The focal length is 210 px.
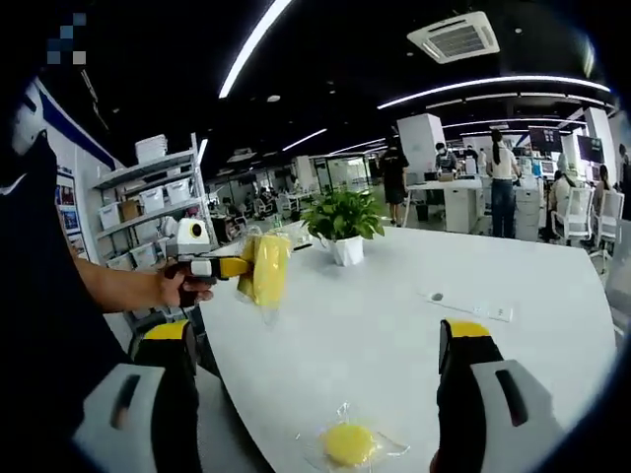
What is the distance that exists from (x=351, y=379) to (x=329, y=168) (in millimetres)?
5604

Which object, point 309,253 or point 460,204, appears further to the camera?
point 460,204

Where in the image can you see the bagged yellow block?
[267,268]

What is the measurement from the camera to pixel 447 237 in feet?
3.075

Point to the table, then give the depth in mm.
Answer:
(394,335), 441 mm

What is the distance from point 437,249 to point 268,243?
0.855 metres

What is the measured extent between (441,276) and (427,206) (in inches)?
142.72

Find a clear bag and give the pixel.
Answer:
(348,443)

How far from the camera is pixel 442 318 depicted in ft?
1.443

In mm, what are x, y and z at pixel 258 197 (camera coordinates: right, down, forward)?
(-1654, -994, 5676)

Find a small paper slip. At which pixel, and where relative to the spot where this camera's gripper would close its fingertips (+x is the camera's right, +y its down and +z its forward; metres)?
(473, 305), offset (0.429, 0.152, 0.307)

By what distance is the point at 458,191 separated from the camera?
252.5 cm

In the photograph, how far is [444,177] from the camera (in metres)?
3.206

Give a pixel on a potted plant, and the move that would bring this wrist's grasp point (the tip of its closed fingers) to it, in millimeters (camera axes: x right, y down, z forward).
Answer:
(342,222), offset (84, -95, 649)

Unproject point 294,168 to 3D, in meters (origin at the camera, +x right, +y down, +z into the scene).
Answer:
(-0.654, -1.847, 5.716)

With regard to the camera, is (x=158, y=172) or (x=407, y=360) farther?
(x=158, y=172)

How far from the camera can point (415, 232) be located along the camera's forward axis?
1.139 meters

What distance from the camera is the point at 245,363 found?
0.429 meters

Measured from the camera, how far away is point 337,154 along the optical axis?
19.018 ft

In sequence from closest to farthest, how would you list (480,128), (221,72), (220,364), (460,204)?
(220,364) → (221,72) → (460,204) → (480,128)

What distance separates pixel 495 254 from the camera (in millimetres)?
633

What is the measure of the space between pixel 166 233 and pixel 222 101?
3322mm
